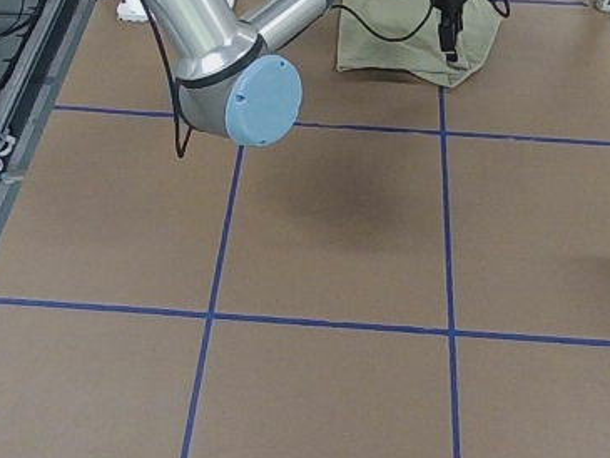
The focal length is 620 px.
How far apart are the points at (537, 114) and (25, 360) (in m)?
1.040
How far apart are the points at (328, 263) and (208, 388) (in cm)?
28.0
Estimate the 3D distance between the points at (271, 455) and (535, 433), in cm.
39.4
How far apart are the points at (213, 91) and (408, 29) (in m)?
0.474
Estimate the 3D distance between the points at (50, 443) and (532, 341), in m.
0.757
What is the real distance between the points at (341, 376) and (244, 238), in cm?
29.3
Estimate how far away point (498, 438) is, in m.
0.918
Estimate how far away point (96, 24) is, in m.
1.409
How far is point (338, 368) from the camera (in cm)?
97.6
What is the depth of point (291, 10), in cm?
97.6
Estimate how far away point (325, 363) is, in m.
0.981
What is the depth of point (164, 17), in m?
0.711
